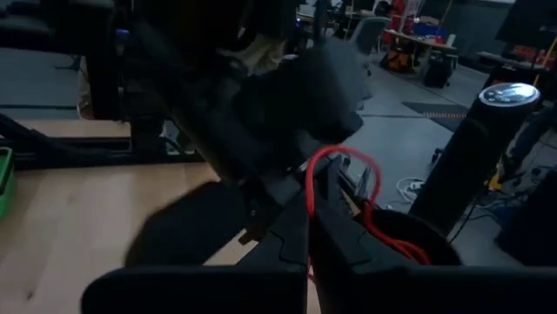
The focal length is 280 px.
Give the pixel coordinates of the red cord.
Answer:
[309, 187]

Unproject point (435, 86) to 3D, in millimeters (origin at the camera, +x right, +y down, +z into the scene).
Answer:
(2890, -1335, 5259)

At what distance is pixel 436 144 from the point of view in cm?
309.2

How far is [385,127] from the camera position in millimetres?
3247

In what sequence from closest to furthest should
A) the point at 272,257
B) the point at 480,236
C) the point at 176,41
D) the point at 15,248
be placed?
the point at 272,257
the point at 176,41
the point at 15,248
the point at 480,236

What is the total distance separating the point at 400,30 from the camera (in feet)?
16.798

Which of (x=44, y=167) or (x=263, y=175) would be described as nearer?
(x=263, y=175)

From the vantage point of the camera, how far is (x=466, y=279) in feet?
0.114

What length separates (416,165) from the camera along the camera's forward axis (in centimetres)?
255.5

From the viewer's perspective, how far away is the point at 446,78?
200.38 inches

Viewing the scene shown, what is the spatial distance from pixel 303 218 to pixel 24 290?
1.241ft

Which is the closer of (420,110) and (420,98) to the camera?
(420,110)

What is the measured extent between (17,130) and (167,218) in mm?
485

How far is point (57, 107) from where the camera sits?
7.040 feet

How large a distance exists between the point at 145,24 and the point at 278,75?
81mm

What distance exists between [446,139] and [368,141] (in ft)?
3.938

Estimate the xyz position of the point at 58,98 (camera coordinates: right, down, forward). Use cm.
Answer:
(-180.8, -47.9, 226.7)

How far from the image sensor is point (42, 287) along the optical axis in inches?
12.09

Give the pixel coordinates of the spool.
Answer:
[409,249]
